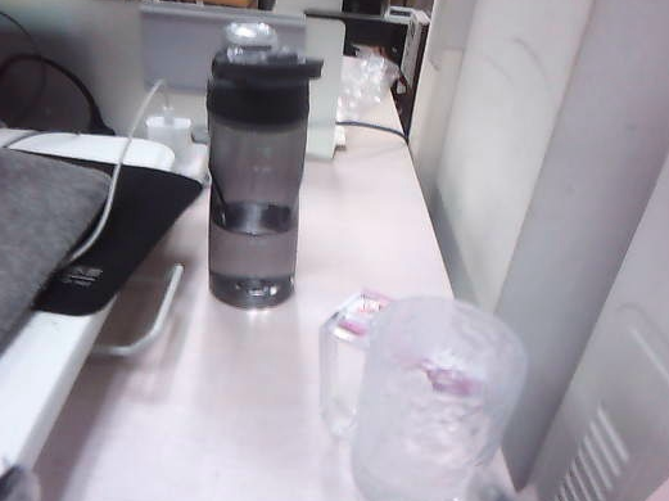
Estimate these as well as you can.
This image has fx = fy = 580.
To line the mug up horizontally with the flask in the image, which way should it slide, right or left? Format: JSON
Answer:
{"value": "left"}
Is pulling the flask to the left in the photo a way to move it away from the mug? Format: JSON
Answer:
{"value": "yes"}
